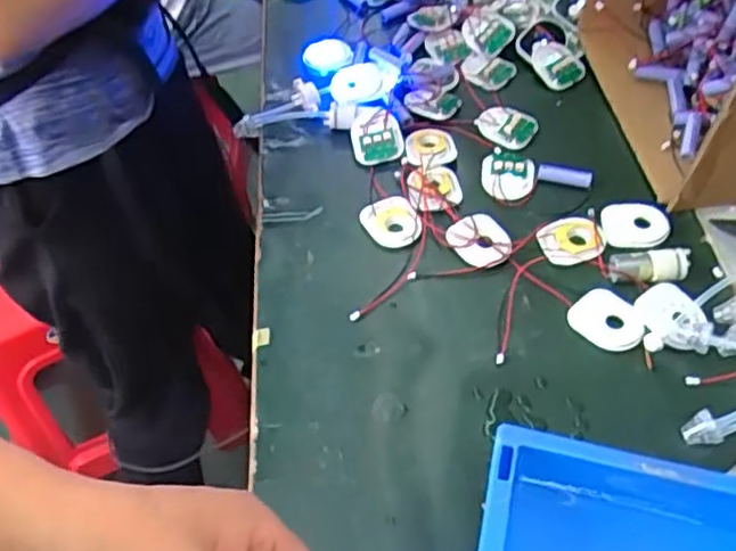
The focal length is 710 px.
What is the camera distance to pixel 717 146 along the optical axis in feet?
1.913

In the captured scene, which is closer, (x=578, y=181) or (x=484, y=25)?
(x=578, y=181)

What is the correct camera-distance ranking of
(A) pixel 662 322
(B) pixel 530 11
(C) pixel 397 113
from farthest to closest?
(B) pixel 530 11, (C) pixel 397 113, (A) pixel 662 322

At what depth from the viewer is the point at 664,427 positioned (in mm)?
541

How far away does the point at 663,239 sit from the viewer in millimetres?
638

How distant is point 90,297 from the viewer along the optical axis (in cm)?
69.3

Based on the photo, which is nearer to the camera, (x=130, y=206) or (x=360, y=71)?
(x=130, y=206)

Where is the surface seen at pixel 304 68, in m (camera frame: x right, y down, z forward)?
(-0.073, -0.238, 0.822)

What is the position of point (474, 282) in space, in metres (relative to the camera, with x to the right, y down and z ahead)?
(0.094, 0.007, 0.630)

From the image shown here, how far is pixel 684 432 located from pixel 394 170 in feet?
1.170

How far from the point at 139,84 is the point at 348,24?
307 mm

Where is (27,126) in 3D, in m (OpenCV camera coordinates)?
(-0.276, -0.121, 0.580)

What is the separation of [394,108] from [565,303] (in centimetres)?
27.9

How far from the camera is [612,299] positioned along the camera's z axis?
59.9 cm

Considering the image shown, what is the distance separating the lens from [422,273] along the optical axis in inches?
25.15

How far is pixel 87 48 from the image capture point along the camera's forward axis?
23.81 inches

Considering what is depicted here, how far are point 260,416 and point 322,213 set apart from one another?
216 millimetres

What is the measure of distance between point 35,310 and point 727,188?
2.278ft

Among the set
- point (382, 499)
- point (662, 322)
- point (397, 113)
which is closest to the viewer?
point (382, 499)

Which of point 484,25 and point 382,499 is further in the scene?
point 484,25

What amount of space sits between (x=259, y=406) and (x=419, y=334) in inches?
5.74

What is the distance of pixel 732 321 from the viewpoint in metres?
0.575

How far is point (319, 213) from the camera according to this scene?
2.259ft
